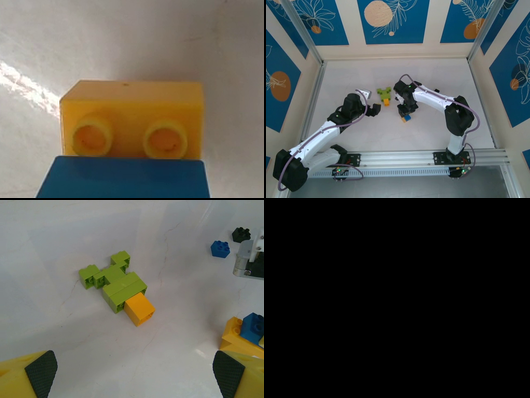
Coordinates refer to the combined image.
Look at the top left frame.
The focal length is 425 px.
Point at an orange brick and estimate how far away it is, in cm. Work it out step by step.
Pixel: (132, 113)
Endpoints: (60, 118), (202, 120)
Size in pixels = √((202 − 60)² + (120 − 118)²) = 142 px
Actual size ≈ 3.1 cm
Distance from the camera = focal length × actual size / size in pixels = 425 × 3.1 / 142 = 9.3 cm
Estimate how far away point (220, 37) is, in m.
0.137
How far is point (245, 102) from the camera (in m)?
0.145
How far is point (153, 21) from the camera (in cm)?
13.8
